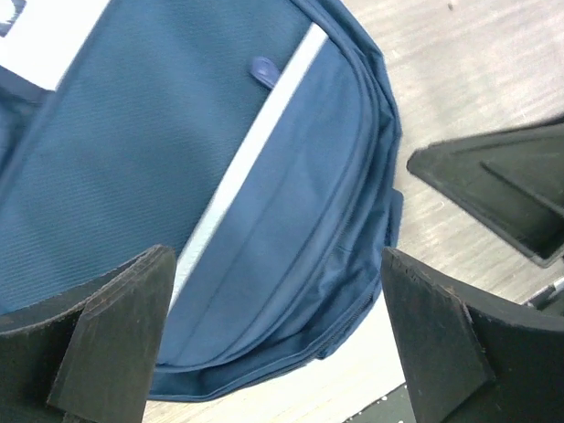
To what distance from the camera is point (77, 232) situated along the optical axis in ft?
0.65

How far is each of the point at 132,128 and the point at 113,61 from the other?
0.04m

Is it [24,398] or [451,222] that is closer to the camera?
[24,398]

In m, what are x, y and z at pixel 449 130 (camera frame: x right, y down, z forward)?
(0.170, -0.083, 0.361)

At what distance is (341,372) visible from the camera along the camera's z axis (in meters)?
0.32

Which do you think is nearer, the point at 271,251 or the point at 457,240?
the point at 271,251

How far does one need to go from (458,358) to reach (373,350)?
0.26 m

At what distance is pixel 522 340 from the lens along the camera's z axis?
0.206 ft

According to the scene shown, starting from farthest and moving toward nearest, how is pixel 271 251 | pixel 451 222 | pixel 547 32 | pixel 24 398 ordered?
pixel 547 32 > pixel 451 222 > pixel 271 251 > pixel 24 398

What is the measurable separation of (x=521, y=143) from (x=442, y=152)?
0.03 meters

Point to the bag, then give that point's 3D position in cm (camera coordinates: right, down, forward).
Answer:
(221, 174), at (-3.7, -2.3, 22.3)

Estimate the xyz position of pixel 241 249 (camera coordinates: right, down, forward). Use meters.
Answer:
(-0.026, 0.025, 0.234)

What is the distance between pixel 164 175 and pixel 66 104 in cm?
6.2

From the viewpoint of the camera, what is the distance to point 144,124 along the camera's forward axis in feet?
0.66

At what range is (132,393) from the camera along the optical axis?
10.6 centimetres

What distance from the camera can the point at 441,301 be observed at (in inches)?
3.69

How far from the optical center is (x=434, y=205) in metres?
0.35

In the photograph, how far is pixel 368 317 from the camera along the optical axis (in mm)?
330
